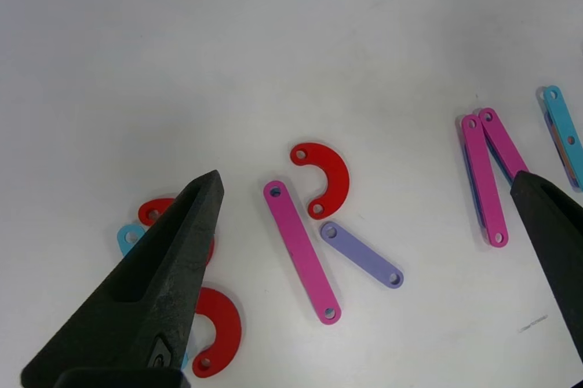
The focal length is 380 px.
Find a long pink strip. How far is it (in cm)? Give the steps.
Pixel: (482, 176)
Opposite edges: (468, 115), (499, 246)
Apparent size = sqrt((499 - 468)**2 + (246 - 115)**2) = 135 px
Actual size ~ 12.9 cm
Depth = focal length * actual size / apparent size = 380 * 12.9 / 135 = 36.3 cm
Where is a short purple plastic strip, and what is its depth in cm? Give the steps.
Pixel: (341, 240)
Opposite edges: (322, 226), (401, 284)
Apparent size = sqrt((401 - 322)**2 + (284 - 226)**2) = 98 px
Actual size ~ 8.9 cm
Depth = focal length * actual size / apparent size = 380 * 8.9 / 98 = 34.5 cm
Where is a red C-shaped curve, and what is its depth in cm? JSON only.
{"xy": [310, 154], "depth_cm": 33.3}
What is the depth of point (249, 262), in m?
0.316
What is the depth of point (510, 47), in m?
0.391
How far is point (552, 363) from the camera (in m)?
0.362
